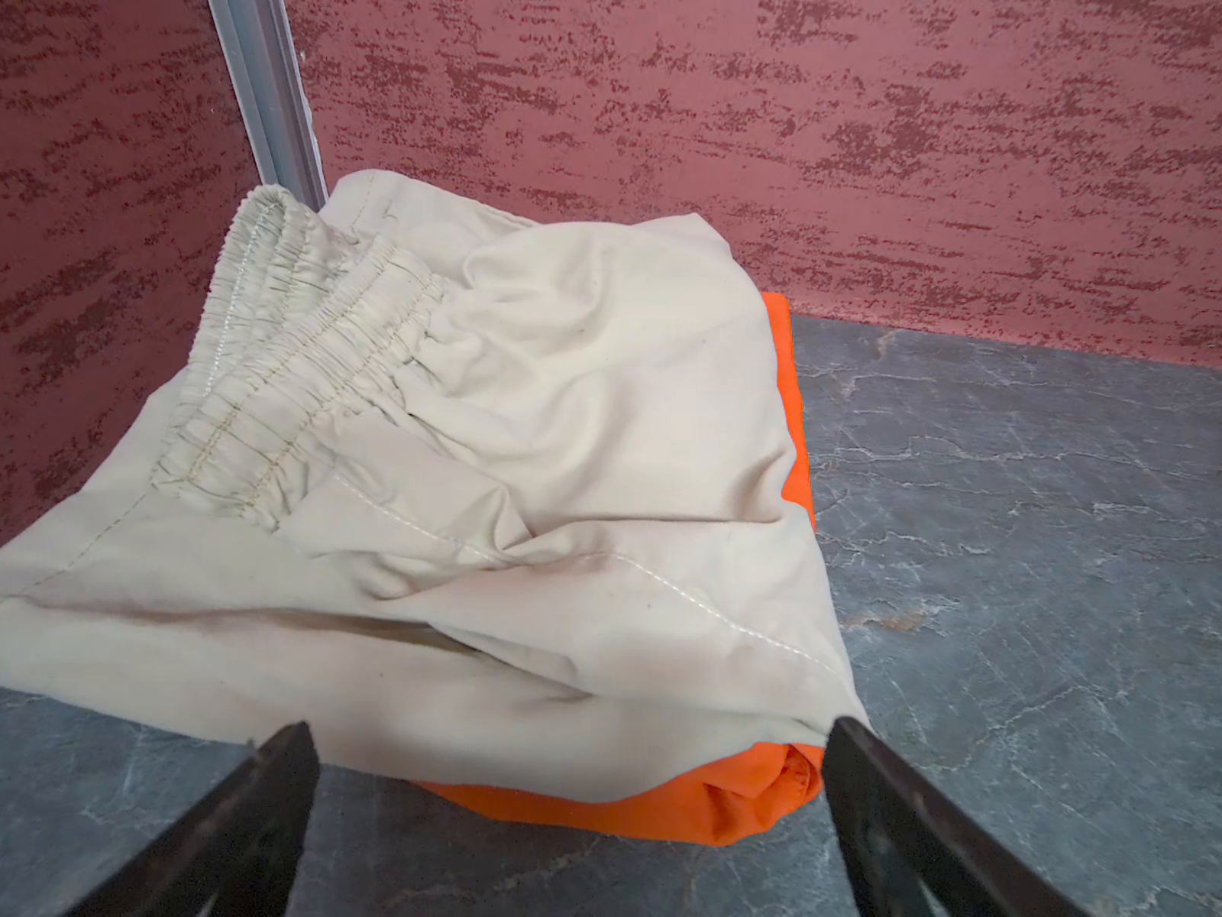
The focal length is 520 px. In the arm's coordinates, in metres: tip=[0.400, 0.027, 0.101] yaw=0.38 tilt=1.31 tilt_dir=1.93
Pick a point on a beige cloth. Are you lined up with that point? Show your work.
Beige cloth: at (438, 526)
Where the gripper would land, going straight down: (543, 879)
Error right in the image ~ -0.040 m
Error up in the image ~ 0.077 m
Image right, in the arm's axes = (cos(yaw), sin(yaw)) = (cos(0.38), sin(0.38)) = (0.929, 0.371)
Image up, in the arm's axes = (-sin(yaw), cos(yaw)) = (-0.371, 0.929)
Move = error right * image right + error up * image up = -0.040 * (0.929, 0.371) + 0.077 * (-0.371, 0.929) = (-0.066, 0.057) m
Goal = tip + move = (0.400, 0.027) + (-0.066, 0.057) = (0.334, 0.084) m
Distance to move = sqrt((-0.066)**2 + 0.057**2) = 0.087 m
Lined up (within 0.02 m)? 0.087 >= 0.02, so no
